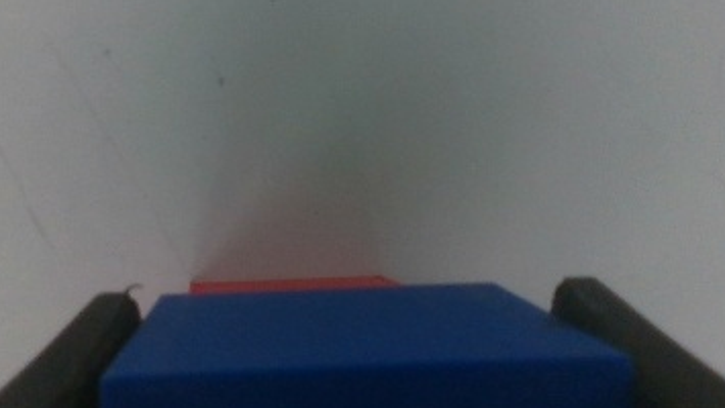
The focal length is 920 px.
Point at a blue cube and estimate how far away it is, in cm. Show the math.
Location: (411, 384)
Edges: (103, 387), (631, 382)
Apparent size = sqrt((631 - 103)^2 + (387 - 382)^2) = 528 px
Physical size: about 5.4 cm
Depth = focal length * physical size / apparent size = 920 * 5.4 / 528 = 9.4 cm
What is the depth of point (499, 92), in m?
0.24
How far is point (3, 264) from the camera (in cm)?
22.3
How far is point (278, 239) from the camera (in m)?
0.23
